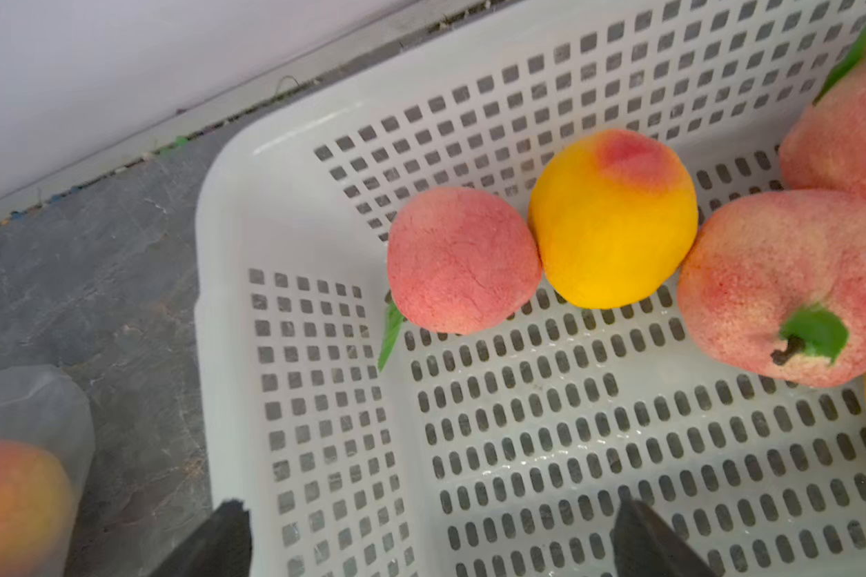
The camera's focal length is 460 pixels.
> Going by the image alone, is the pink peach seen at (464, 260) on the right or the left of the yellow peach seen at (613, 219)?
left
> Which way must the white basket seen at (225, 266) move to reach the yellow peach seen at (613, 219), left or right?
right
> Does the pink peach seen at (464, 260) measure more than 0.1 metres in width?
No
